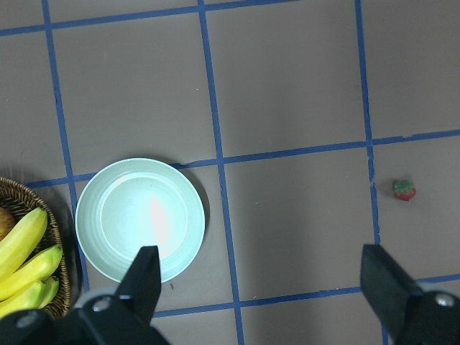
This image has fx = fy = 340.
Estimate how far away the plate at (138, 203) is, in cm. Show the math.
Real size ~ 19.4 cm
Edge pixels: (75, 219), (204, 221)
Apparent size = sqrt((204 - 75)**2 + (221 - 219)**2) = 129 px
Distance = focal length * real size / apparent size = 340 * 19.4 / 129 = 51.1 cm
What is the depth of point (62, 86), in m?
0.515
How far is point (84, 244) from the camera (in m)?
0.510
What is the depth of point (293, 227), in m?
0.539
